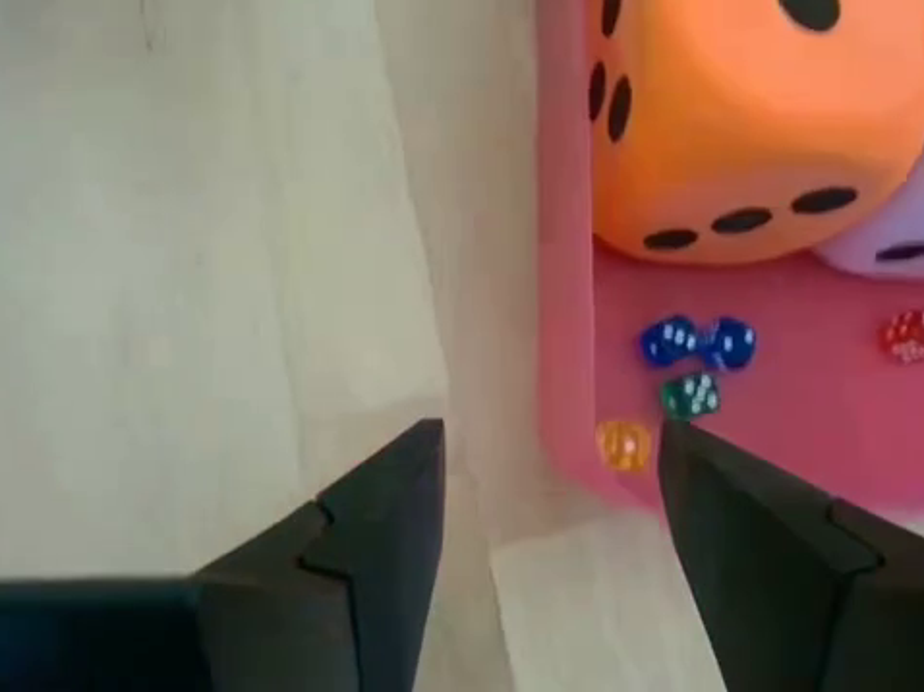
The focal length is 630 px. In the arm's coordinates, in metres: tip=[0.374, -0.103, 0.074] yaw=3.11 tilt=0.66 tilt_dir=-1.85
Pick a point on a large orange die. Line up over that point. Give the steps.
Large orange die: pixel (764, 93)
Spot straight below the gripper: (481, 479)
Error right in the picture: about 0.052 m
Error up in the picture: about 0.084 m
Picture right, in the arm's axes = (cos(yaw), sin(yaw)) = (cos(3.11), sin(3.11)) = (-1.000, 0.032)
Picture up, in the arm's axes = (-sin(yaw), cos(yaw)) = (-0.032, -1.000)
Move = error right * picture right + error up * picture up = 0.052 * (-1.000, 0.032) + 0.084 * (-0.032, -1.000) = (-0.055, -0.082) m
New position = tip + move = (0.374, -0.103) + (-0.055, -0.082) = (0.319, -0.185) m
Distance to move = sqrt((-0.055)^2 + (-0.082)^2) = 0.099 m
Already lined up (within 0.02 m)? 0.099 >= 0.02, so no
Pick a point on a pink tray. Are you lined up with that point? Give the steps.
Pink tray: pixel (872, 424)
Spot straight below the gripper: (481, 479)
Error right in the picture: about 0.143 m
Error up in the picture: about 0.021 m
Picture right, in the arm's axes = (cos(yaw), sin(yaw)) = (cos(3.11), sin(3.11)) = (-1.000, 0.032)
Picture up, in the arm's axes = (-sin(yaw), cos(yaw)) = (-0.032, -1.000)
Move = error right * picture right + error up * picture up = 0.143 * (-1.000, 0.032) + 0.021 * (-0.032, -1.000) = (-0.144, -0.016) m
New position = tip + move = (0.374, -0.103) + (-0.144, -0.016) = (0.230, -0.119) m
Distance to move = sqrt((-0.144)^2 + (-0.016)^2) = 0.145 m
Lined up (within 0.02 m)? 0.145 >= 0.02, so no
